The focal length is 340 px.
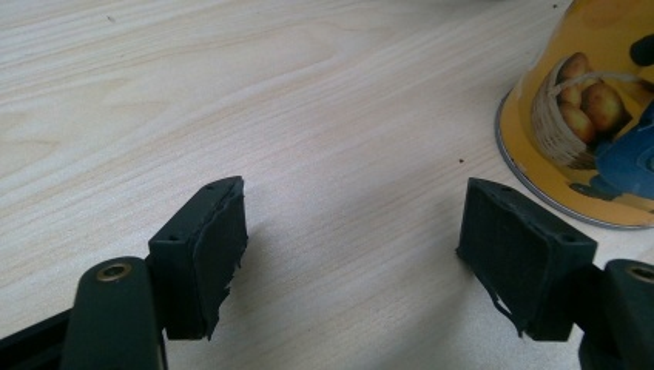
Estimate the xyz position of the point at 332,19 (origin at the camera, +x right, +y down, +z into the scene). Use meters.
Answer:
(0.003, -0.081, 0.163)

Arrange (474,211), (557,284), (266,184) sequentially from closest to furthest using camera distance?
(557,284)
(474,211)
(266,184)

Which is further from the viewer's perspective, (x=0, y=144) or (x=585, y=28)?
(x=0, y=144)

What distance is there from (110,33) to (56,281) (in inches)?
4.70

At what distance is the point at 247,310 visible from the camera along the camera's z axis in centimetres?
9.8

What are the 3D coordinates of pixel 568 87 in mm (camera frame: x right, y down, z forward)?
(71, -29, 98)

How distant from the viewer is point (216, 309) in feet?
0.235

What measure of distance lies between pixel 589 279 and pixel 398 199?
60 millimetres

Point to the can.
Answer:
(593, 116)

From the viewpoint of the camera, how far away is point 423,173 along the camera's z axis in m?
0.121

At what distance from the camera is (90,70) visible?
5.77 inches

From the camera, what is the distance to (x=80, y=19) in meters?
0.163

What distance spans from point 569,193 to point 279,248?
0.098m

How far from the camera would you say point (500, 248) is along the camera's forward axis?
0.077 m

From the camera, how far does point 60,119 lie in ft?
0.435

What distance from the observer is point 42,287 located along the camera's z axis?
0.100m

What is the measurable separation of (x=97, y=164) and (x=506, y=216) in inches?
5.29

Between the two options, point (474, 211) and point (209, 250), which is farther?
point (474, 211)
